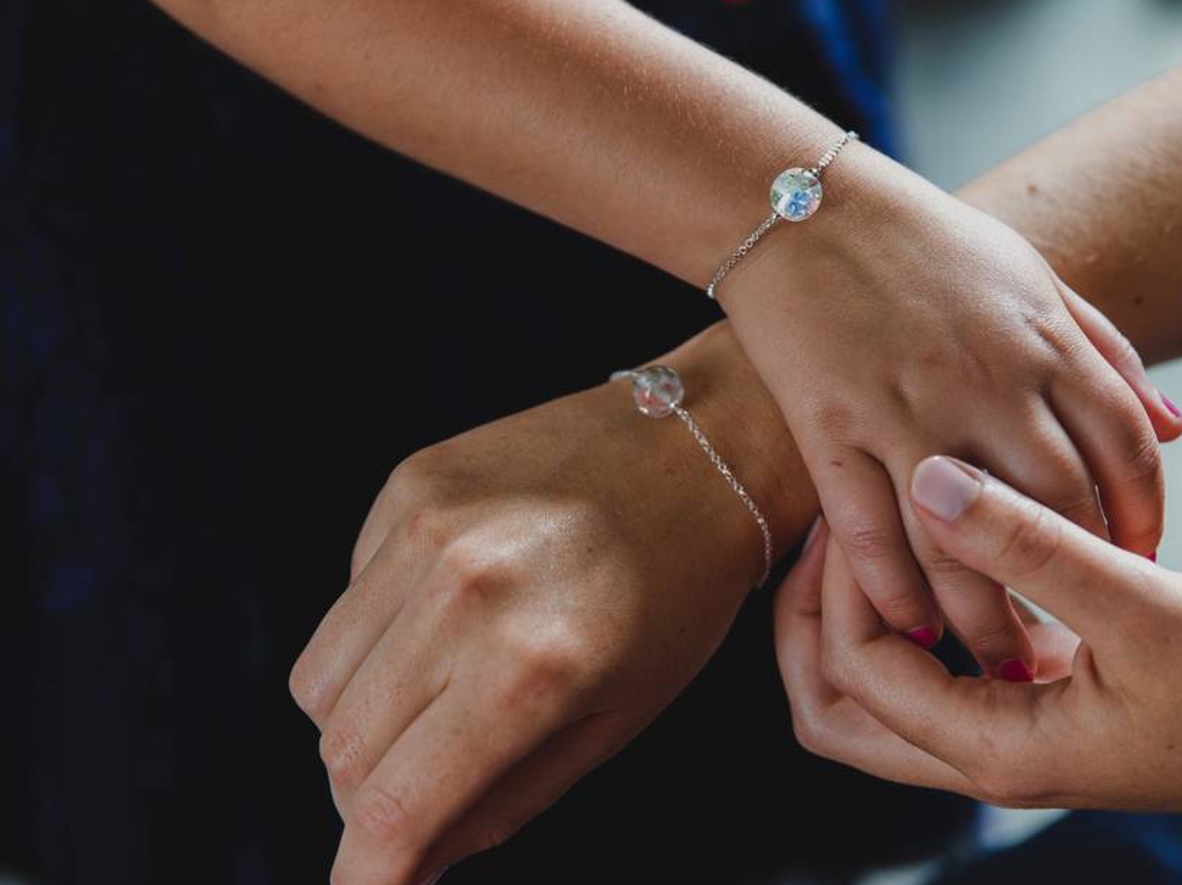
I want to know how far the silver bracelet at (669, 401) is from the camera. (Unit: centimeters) 51.6 cm
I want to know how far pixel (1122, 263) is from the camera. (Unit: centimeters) 55.2 cm
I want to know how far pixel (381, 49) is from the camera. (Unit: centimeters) 49.0 cm
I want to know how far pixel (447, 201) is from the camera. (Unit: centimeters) 57.8 cm
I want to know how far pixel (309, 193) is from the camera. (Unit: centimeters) 57.8 cm
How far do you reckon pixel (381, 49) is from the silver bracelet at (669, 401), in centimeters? 10.8 cm
